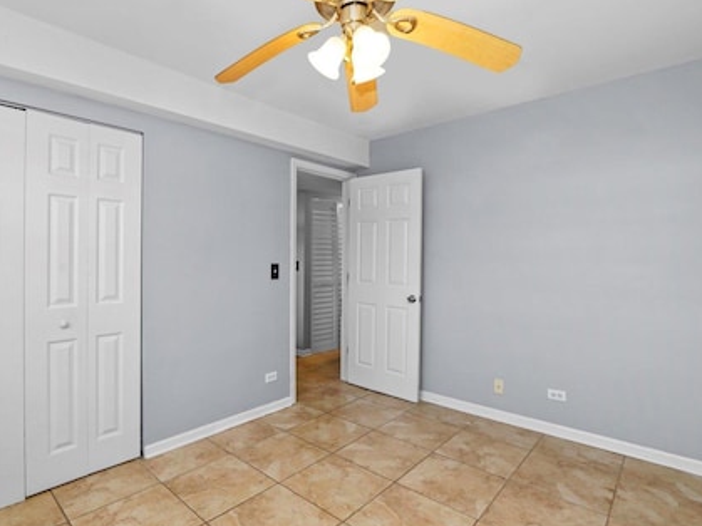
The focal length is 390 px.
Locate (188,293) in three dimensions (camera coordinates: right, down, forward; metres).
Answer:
(-1.17, 0.21, 2.66)

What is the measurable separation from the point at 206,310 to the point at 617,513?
265cm

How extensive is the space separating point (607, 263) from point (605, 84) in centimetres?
122

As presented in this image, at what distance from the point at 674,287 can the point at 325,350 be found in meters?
3.84

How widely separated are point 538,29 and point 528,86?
77 cm

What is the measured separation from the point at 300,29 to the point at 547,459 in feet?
9.40

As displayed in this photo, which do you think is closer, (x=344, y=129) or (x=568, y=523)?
(x=568, y=523)

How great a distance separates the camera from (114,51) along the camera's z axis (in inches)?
81.7

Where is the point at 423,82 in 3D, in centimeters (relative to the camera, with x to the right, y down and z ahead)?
(46, -123, 264)

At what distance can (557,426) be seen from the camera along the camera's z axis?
305 centimetres

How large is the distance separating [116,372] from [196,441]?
0.79 metres

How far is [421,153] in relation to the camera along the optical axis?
3.64m

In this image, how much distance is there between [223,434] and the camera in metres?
2.84

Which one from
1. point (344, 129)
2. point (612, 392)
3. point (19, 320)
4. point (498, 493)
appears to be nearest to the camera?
point (19, 320)

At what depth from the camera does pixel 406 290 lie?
3.58 m

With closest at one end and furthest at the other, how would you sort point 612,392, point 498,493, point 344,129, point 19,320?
point 19,320
point 498,493
point 612,392
point 344,129

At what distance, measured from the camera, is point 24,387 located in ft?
6.37

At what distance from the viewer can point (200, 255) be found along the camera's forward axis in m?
2.72

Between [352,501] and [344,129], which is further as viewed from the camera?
[344,129]

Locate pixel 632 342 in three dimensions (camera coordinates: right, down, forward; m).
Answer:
(1.81, 0.51, 2.76)

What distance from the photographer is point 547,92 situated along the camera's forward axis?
291 cm

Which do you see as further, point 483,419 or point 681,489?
point 483,419

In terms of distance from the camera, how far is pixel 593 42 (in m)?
2.23
